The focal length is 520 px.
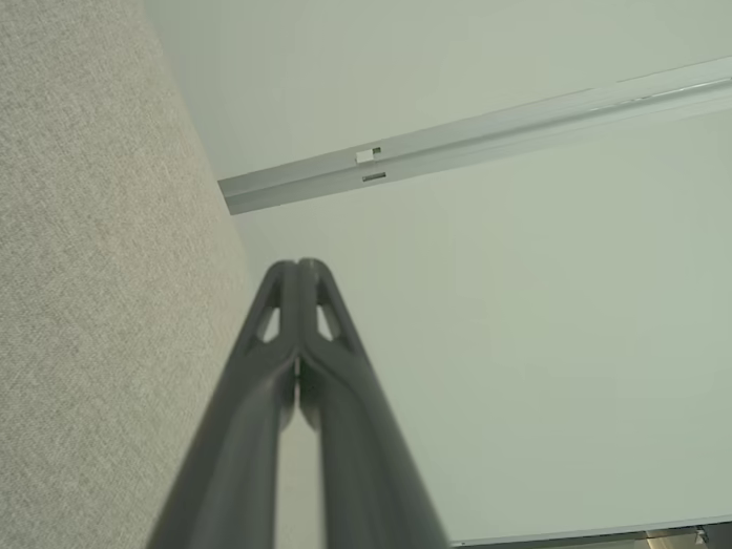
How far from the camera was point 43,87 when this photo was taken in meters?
0.20

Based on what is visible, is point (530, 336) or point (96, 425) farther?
point (530, 336)

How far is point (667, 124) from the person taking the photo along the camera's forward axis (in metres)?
0.69

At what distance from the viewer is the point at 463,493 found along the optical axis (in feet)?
3.63

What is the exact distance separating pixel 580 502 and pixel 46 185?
1.16 m

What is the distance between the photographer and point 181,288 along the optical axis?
29.7cm

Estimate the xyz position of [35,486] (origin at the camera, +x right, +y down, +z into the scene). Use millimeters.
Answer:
(-115, 76, 166)

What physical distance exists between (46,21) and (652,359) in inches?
36.97

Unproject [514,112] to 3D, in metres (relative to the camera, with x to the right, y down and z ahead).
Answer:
(0.184, -0.202, 0.675)

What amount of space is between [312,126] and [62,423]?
0.57 meters

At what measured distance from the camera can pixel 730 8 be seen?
604 millimetres

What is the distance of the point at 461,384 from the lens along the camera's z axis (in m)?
0.95

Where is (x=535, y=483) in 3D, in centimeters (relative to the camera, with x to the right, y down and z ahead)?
(32.3, 40.7, 107.4)

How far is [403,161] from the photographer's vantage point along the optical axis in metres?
0.72

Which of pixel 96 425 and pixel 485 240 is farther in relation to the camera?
pixel 485 240

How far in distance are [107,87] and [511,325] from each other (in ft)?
2.43

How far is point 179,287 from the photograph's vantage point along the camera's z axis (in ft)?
0.97

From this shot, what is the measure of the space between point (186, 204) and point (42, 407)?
7.16 inches

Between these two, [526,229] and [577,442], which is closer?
[526,229]

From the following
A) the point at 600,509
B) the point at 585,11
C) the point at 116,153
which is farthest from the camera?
the point at 600,509

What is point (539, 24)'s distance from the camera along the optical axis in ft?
2.01

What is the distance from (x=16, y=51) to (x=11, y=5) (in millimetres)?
21

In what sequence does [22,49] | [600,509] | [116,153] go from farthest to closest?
[600,509]
[116,153]
[22,49]
